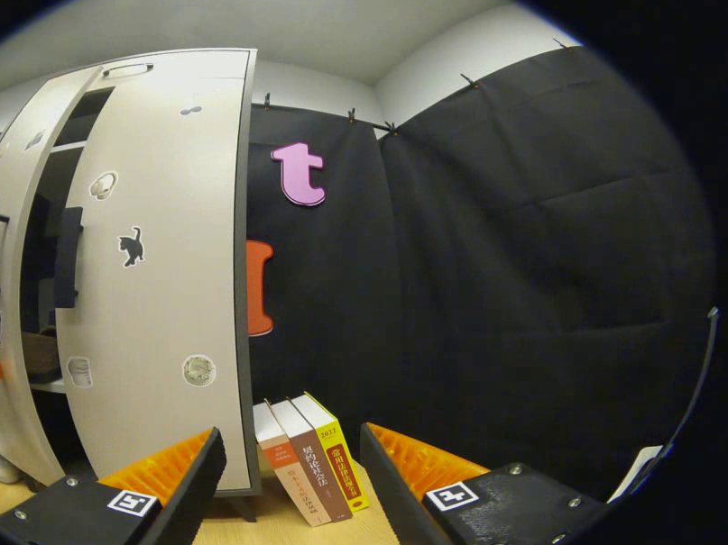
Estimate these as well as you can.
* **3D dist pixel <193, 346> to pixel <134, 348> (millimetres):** 77
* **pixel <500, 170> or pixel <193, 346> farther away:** pixel <500, 170>
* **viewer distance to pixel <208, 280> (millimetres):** 318
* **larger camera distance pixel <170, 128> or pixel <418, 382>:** pixel <418, 382>
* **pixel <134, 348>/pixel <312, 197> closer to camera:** pixel <134, 348>
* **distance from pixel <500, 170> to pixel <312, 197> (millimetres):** 714
